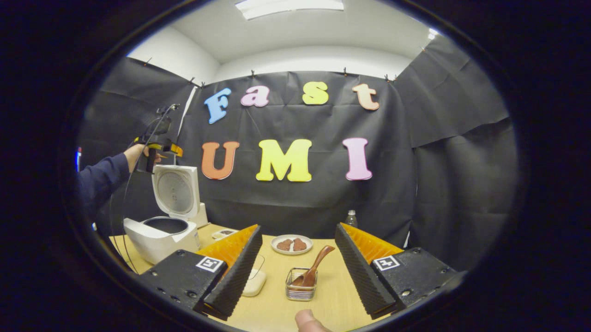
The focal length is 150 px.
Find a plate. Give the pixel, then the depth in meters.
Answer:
(291, 244), 0.654 meters

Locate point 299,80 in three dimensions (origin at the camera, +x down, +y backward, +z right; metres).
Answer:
(-0.842, -1.037, 0.016)

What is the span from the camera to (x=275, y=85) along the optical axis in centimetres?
102.2

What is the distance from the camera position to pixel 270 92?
1014mm

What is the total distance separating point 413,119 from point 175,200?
153.0 cm

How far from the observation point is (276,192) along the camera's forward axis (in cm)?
92.4

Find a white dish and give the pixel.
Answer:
(254, 281)

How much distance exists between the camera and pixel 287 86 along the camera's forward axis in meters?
1.024

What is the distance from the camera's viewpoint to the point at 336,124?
956mm

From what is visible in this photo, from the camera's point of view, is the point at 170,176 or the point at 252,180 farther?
the point at 252,180

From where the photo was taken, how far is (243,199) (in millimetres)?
923

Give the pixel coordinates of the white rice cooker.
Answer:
(159, 235)

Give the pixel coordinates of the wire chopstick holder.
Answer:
(300,291)

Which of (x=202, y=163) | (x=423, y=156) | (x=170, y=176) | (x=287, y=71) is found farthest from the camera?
(x=287, y=71)

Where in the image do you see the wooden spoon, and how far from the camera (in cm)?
[313,270], 30.4 cm

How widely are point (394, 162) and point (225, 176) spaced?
1152 millimetres

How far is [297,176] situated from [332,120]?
50.7 cm

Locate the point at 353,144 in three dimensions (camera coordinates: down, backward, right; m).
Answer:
(-0.180, -0.907, 0.368)

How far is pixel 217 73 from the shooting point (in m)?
1.330

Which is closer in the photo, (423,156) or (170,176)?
(170,176)

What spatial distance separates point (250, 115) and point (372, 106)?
928mm

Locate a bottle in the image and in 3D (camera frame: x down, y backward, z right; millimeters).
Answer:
(351, 217), at (250, -601, 240)

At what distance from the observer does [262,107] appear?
0.998 meters
